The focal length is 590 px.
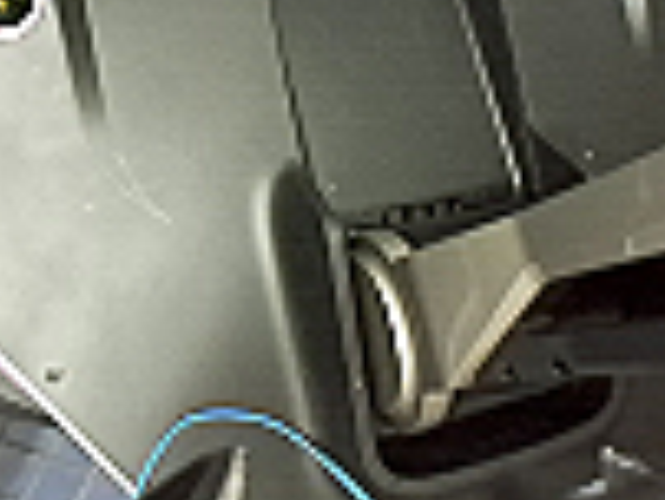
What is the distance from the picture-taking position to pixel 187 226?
1.237 feet

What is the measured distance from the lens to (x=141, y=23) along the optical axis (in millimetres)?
379

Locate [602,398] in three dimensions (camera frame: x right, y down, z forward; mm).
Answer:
(199, 109, 441)

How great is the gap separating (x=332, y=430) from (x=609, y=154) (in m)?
0.316

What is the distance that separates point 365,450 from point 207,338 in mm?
122

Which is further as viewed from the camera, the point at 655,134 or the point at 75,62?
the point at 655,134

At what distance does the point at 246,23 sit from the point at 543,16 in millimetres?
245

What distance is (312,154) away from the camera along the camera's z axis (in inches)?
17.23

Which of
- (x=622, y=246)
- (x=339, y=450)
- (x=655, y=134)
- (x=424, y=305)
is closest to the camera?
(x=622, y=246)

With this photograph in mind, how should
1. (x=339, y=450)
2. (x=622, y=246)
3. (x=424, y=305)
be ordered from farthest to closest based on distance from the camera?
(x=339, y=450) → (x=424, y=305) → (x=622, y=246)

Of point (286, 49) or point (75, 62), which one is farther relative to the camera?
point (286, 49)

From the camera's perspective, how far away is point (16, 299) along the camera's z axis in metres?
0.344

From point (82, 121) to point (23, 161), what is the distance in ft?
0.140

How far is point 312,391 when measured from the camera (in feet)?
1.276

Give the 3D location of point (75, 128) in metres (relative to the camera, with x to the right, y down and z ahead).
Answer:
(-0.160, -0.076, 0.361)

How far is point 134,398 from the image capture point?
1.176ft

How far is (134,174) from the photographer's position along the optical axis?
370 millimetres

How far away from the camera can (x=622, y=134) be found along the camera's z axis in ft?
1.623

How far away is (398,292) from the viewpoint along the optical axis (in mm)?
328

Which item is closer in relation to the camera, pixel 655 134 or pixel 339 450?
pixel 339 450

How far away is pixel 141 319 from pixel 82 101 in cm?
14.1

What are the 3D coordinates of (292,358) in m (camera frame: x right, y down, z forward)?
(-0.026, 0.072, 0.391)

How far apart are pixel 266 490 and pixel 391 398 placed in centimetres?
10.7
